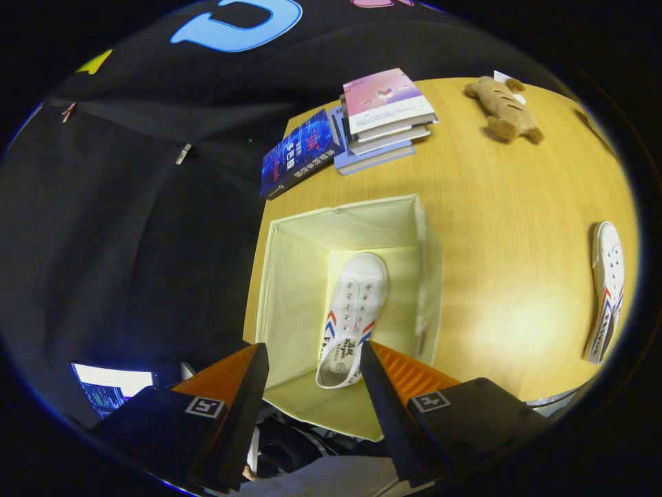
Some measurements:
1. What's the range from the camera to the spot at pixel (415,172)?
38.1 cm, roughly.
2. Estimate the extra distance from the camera to the spot at pixel (466,279) compared with the spot at pixel (425,296).
Looks like 11.9 cm.
3. Along the viewing direction, how far away is the spot at pixel (258,93)?
Roughly 61.4 cm from the viewpoint.
4. Could you check which is nearer to the camera, the spot at pixel (361,258) or the spot at pixel (198,391)?
The spot at pixel (198,391), I think.
5. Is the spot at pixel (433,107) less than 20 cm from the camera? Reply YES or NO.
NO
